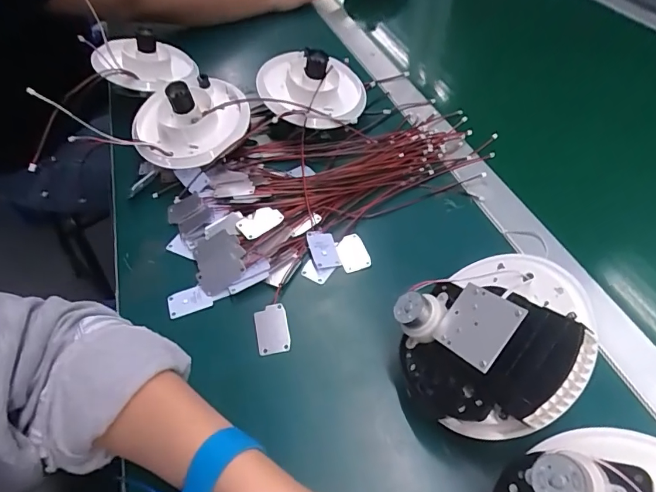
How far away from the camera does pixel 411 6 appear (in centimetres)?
142.9

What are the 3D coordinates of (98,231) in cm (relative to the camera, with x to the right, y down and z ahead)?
(-58.5, -3.8, 114.8)

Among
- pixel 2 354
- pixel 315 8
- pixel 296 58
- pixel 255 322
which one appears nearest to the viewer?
pixel 2 354

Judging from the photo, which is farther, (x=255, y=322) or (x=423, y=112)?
(x=423, y=112)

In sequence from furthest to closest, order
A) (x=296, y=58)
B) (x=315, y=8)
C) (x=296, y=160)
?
(x=315, y=8) > (x=296, y=58) > (x=296, y=160)

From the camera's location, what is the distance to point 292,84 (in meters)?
0.52

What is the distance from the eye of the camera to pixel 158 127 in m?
0.48

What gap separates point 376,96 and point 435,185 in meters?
0.19

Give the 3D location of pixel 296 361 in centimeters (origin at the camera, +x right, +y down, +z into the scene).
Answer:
(-2.4, 9.1, 35.4)

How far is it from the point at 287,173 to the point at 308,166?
0.97 inches

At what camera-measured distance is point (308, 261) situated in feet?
1.33

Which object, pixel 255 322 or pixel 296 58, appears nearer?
pixel 255 322

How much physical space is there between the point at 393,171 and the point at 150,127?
26.1cm

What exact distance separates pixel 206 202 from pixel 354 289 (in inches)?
6.81

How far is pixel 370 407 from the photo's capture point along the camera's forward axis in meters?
0.33

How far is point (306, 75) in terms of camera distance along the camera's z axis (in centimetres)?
51.3

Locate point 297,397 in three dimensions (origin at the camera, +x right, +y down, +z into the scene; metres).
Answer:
(-0.023, 0.114, 0.340)

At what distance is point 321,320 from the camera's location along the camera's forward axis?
37.6 cm

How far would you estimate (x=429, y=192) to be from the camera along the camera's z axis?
1.531ft

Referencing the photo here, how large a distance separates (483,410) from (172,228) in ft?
1.06

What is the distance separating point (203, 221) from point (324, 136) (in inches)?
6.91

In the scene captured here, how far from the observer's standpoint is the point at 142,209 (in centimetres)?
47.0

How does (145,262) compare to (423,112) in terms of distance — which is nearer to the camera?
(145,262)
